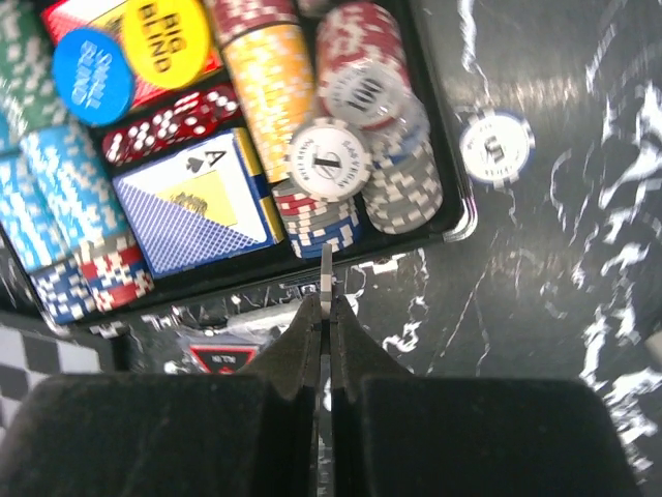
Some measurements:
Q: the depth at pixel 74,151?
A: 23.4 centimetres
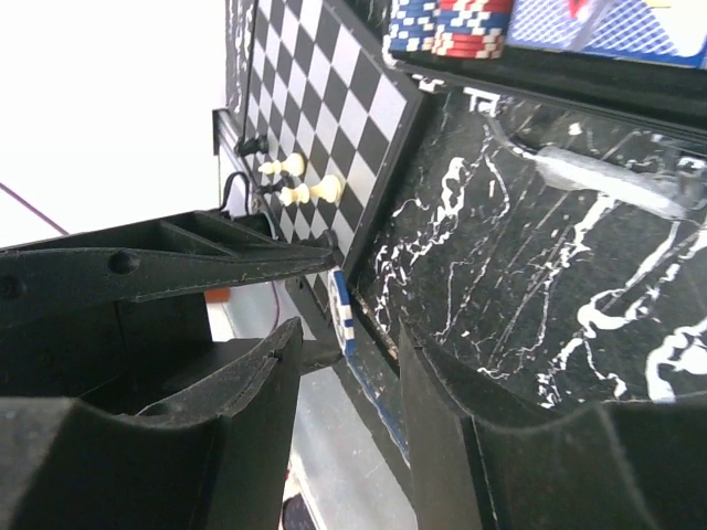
Q: the depth at pixel 565,91?
A: 18.1 centimetres
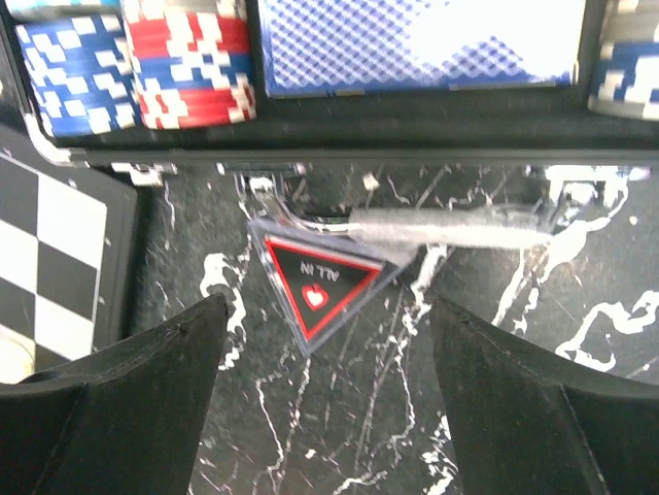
Q: the depth at pixel 490,138?
A: 11.7 centimetres
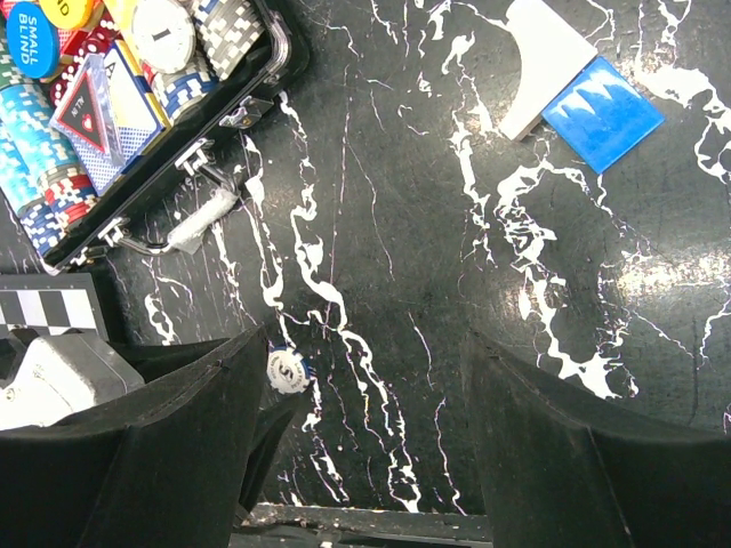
Q: the depth at pixel 72,377?
A: 15.8 centimetres
